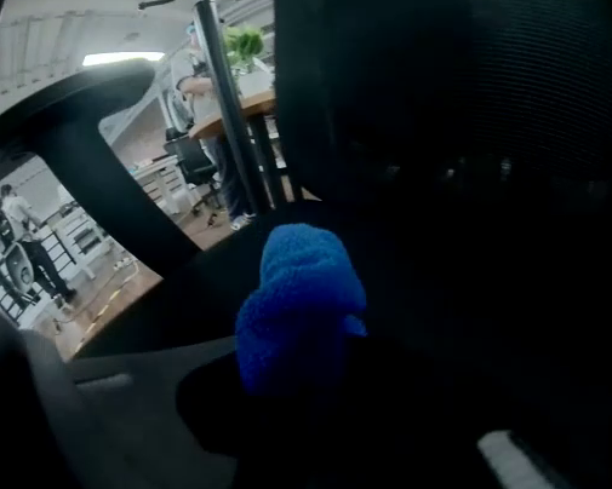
What depth would a depth sensor at the camera report for point <310, 136> in inches? Roughly is fine.
Answer:
8
distance from camera to point <146, 214> in inches? Roughly is fine.
Answer:
6
In terms of distance from the camera, does point <216, 80> exceed point <315, 155>?
Answer:
yep
Is point <324, 126> at less than 3 inches from the camera?
Answer:
nope
From where this photo was taken, how far away is point <356, 96> in inches? Roughly is fine.
Answer:
5
